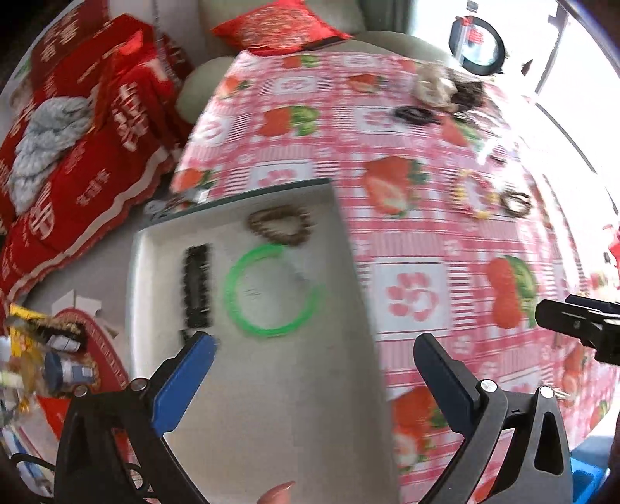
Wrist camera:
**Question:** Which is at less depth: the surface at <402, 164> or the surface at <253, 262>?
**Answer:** surface at <253, 262>

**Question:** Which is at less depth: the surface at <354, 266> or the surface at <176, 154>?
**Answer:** surface at <354, 266>

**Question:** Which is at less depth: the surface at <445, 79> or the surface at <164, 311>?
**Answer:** surface at <164, 311>

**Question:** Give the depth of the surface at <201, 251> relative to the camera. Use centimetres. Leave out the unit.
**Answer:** 21.4

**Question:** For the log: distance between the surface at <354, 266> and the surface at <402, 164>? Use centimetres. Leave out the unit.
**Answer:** 15.5

